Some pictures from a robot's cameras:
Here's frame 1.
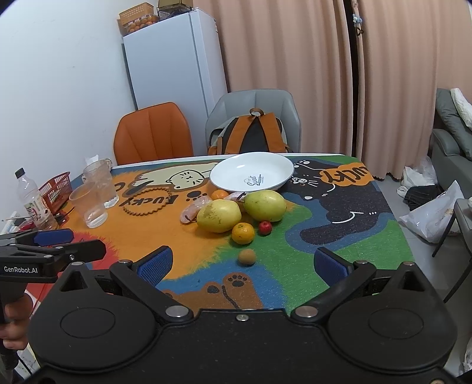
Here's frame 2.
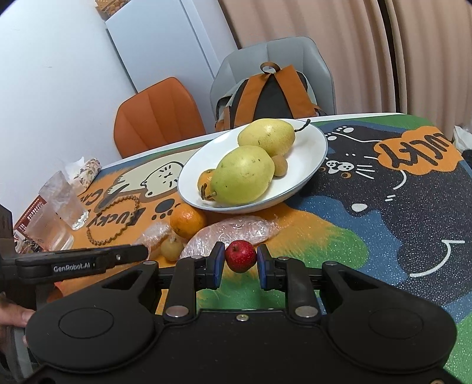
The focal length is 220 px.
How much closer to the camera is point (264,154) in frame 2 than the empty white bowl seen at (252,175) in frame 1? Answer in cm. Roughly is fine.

33

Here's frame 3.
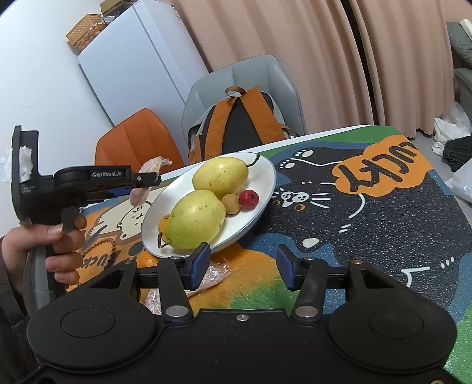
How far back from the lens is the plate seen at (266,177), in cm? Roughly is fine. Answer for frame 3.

29

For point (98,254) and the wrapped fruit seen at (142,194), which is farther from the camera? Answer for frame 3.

point (98,254)

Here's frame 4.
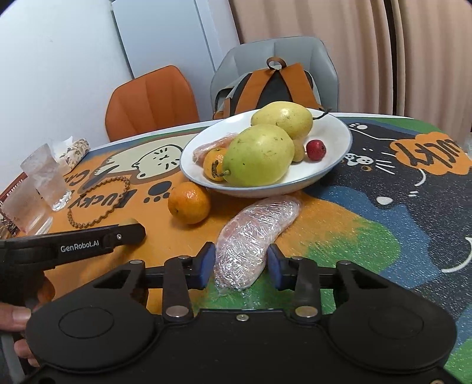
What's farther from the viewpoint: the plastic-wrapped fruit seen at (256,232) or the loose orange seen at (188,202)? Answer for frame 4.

loose orange

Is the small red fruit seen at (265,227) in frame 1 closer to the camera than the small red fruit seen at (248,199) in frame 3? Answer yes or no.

No

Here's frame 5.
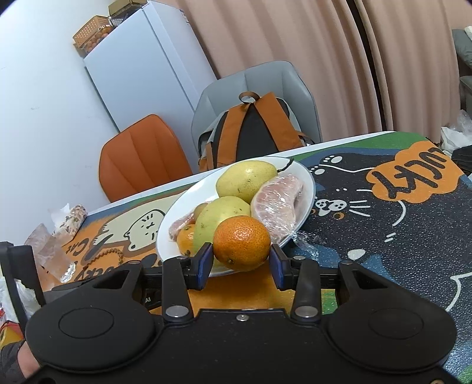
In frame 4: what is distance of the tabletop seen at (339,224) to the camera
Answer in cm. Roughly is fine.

18

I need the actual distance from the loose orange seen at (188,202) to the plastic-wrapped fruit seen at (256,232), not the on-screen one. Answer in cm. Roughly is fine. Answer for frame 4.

8

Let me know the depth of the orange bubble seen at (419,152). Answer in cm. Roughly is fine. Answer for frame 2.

23

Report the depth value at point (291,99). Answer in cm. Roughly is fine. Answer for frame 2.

60

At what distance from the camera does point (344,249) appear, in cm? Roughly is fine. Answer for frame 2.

18

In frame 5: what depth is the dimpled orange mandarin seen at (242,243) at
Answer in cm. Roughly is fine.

13

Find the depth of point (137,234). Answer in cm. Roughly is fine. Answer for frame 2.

30

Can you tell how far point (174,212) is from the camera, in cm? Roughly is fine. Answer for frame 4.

21

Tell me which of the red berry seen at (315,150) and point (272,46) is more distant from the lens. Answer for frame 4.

point (272,46)

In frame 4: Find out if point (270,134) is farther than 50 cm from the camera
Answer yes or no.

No

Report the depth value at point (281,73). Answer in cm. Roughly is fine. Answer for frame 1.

144

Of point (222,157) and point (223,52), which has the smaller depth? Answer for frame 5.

point (222,157)

